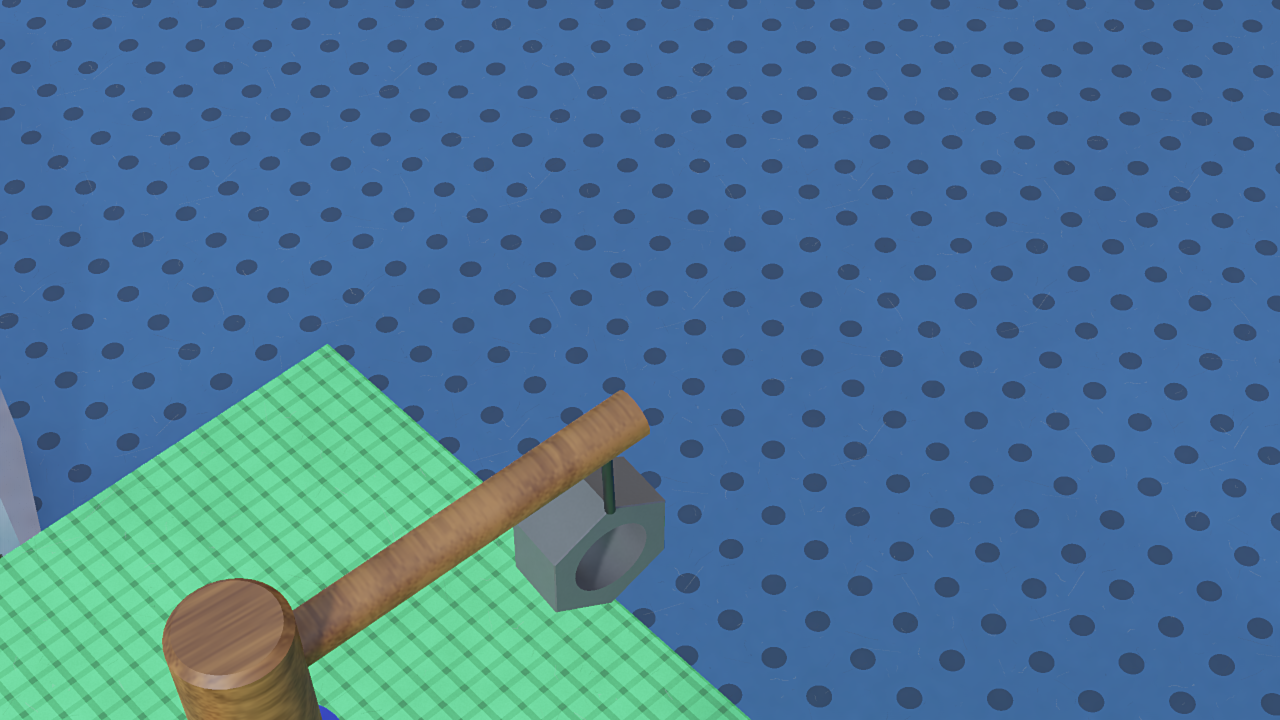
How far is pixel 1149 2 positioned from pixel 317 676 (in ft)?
5.431

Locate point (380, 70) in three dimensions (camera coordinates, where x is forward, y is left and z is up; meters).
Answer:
(2.342, 0.290, 0.324)

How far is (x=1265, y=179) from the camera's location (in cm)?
218.8

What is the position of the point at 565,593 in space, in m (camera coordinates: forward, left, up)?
(0.490, 0.017, -0.055)

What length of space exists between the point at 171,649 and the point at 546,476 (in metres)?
0.086

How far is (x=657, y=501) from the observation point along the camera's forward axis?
1.610 ft

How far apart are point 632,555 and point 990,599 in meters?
1.396

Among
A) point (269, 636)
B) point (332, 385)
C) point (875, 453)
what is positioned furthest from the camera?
point (875, 453)

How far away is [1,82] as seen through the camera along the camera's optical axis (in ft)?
7.701

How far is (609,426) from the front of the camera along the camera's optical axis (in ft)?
1.487

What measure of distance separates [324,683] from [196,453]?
164 mm

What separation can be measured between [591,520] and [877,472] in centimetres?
148.9

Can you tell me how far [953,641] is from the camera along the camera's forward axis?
71.86 inches

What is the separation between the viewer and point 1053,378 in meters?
2.018

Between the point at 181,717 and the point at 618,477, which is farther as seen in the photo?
the point at 181,717

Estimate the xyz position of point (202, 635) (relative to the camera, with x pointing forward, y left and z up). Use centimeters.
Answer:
(41.8, 8.7, -5.5)

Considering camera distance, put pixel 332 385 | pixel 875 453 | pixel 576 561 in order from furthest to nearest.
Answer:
1. pixel 875 453
2. pixel 332 385
3. pixel 576 561

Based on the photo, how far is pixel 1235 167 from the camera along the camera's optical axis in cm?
220.1

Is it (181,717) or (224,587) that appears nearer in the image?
(224,587)

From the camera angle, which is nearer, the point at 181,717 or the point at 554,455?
the point at 554,455

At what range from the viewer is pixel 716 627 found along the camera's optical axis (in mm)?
1842

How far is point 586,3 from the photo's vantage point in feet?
7.899

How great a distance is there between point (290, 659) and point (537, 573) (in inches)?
3.38
